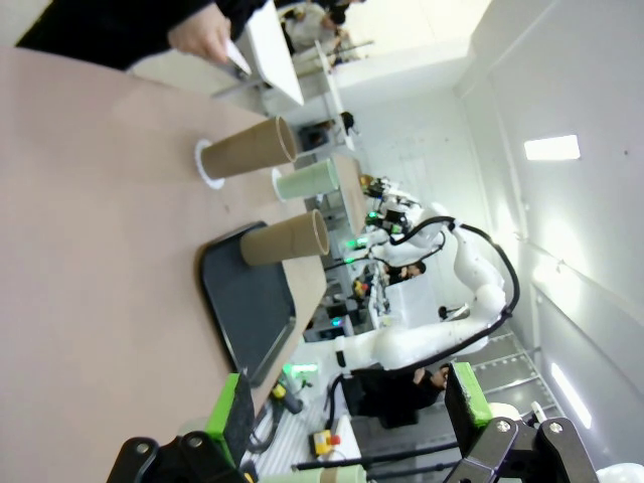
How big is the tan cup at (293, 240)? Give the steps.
Actual size ≈ 17.2 cm
Edges: (243, 257), (327, 230)
Size in the image = √((327 − 243)² + (257 − 230)²) = 88 px
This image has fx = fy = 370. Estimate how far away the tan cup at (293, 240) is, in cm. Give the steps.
Distance = focal length × actual size ÷ size in the image = 370 × 17.2 ÷ 88 = 72.3 cm
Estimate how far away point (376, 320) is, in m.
2.632
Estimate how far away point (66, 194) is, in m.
0.325
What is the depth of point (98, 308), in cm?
34.0
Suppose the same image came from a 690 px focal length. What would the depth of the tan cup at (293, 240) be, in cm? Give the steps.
Distance = focal length × actual size ÷ size in the image = 690 × 17.2 ÷ 88 = 134.9 cm
